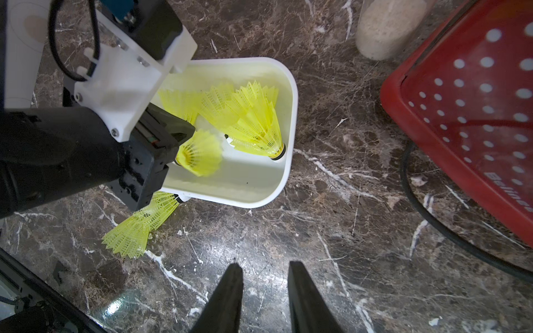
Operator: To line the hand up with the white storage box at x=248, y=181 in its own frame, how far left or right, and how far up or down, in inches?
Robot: 1.1 left, 2.2 down
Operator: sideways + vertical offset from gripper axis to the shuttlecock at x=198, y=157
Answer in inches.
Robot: 4.0 left, 1.1 down
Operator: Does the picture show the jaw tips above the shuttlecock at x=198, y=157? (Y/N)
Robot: N
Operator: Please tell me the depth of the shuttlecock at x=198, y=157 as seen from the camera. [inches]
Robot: 11.1
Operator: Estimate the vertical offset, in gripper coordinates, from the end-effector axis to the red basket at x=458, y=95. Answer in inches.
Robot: 2.7 up
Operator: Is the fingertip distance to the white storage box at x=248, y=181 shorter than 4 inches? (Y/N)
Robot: N
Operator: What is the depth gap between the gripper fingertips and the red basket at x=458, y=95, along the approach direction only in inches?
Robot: 3.2
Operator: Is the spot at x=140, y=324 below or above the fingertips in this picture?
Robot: below
